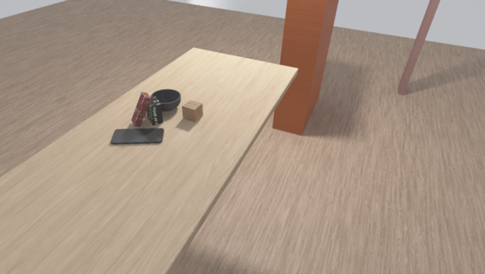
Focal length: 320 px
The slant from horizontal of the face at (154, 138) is 2°.
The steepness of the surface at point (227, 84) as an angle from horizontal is 0°.
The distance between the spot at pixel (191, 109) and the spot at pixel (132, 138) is 21.5 centimeters.
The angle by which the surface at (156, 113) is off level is 90°.
